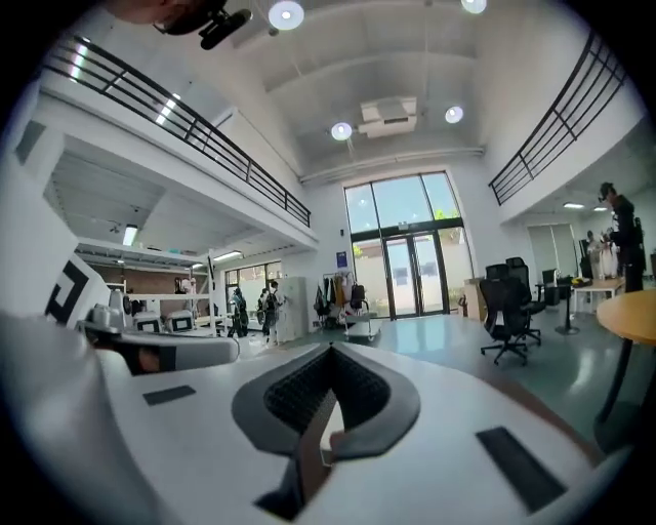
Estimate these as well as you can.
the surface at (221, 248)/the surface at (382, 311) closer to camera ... The surface at (221, 248)
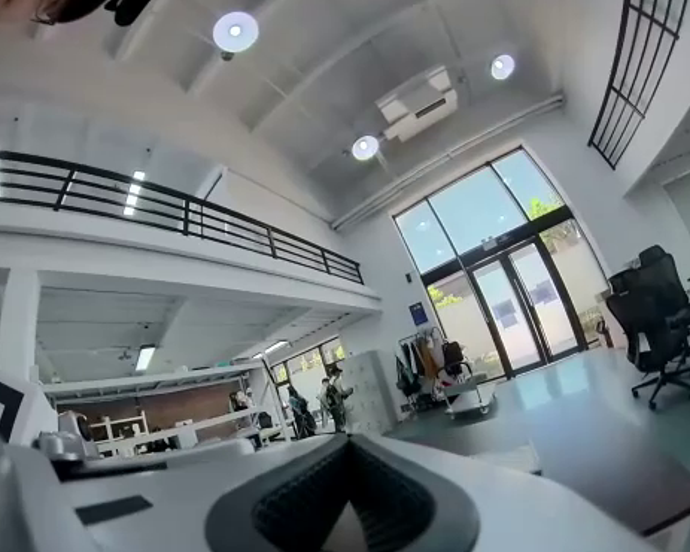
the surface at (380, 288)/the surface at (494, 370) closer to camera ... The surface at (494, 370)
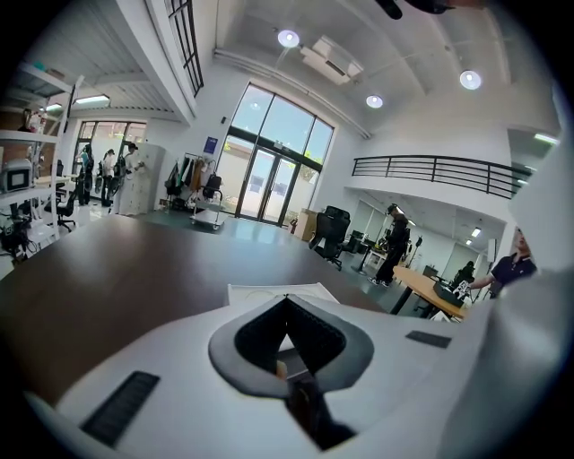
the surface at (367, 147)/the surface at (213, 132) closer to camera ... The surface at (213, 132)
